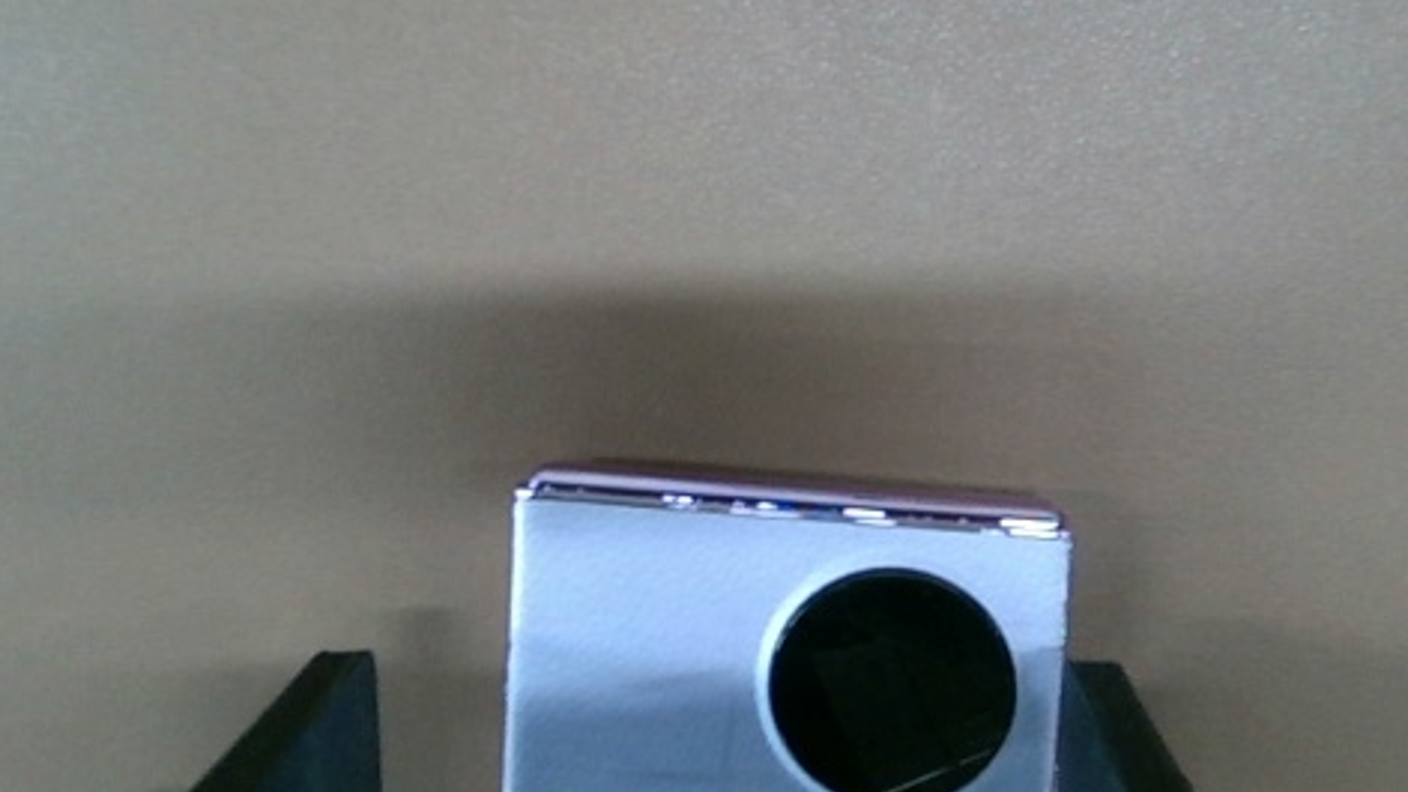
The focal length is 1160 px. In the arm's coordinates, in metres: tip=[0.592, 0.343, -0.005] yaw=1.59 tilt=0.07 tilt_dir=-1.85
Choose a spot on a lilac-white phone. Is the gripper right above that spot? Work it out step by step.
Lilac-white phone: at (781, 712)
Going straight down, the gripper lands at: (722, 684)
Offset right in the image ≈ 0.010 m
Offset up in the image ≈ 0.002 m
Image right, in the arm's axes = (cos(yaw), sin(yaw)) = (cos(1.59), sin(1.59)) = (-0.019, 1.000)
Image up, in the arm's axes = (-sin(yaw), cos(yaw)) = (-1.000, -0.019)
Move = offset right × image right + offset up × image up = 0.010 × (-0.019, 1.000) + 0.002 × (-1.000, -0.019) = (-0.002, 0.010) m
New position = tip + move = (0.592, 0.343) + (-0.002, 0.010) = (0.590, 0.353) m
Length of the move = √((-0.002)² + 0.010²) = 0.010 m
Lined up (within 0.02 m)? 0.010 < 0.02, so yes
